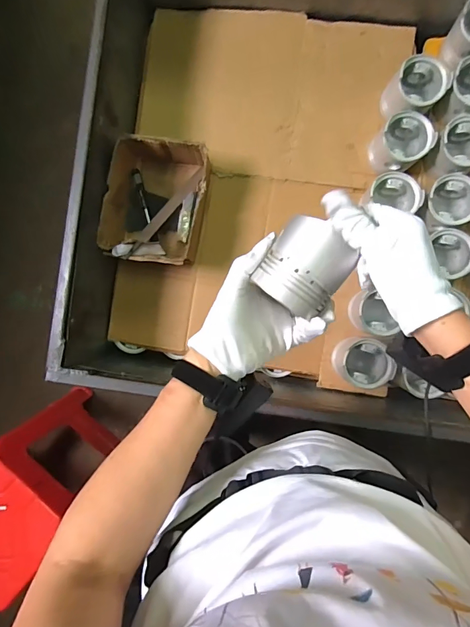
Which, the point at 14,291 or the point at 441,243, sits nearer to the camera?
the point at 441,243

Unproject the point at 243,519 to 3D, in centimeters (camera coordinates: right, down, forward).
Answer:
(0.8, 17.4, 32.8)

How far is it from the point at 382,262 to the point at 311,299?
0.258 feet

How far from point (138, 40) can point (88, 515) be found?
79.7 centimetres

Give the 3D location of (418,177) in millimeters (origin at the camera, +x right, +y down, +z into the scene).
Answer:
(344, -255, 730)

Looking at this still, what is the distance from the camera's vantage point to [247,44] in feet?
2.47

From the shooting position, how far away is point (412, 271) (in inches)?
12.88

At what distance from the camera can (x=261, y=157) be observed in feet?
2.46

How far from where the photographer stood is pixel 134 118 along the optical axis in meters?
0.76

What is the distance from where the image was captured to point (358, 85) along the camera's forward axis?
0.73 m

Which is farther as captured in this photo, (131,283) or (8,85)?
(8,85)

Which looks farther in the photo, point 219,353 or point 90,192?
point 90,192

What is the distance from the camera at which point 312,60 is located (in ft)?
2.43

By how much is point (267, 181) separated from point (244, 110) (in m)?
0.15

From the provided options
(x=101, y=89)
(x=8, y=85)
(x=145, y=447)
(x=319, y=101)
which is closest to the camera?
(x=145, y=447)

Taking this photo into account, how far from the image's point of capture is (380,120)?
2.373 ft

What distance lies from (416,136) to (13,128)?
1496 millimetres

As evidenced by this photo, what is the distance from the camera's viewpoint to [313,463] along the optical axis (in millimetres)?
391

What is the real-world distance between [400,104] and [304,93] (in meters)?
0.18

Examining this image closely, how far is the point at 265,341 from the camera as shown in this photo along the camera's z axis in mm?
414

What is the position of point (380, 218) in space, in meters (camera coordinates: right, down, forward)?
(0.133, -0.086, 0.353)

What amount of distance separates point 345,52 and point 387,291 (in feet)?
2.01

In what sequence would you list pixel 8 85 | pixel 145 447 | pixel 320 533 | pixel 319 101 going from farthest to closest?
pixel 8 85
pixel 319 101
pixel 145 447
pixel 320 533
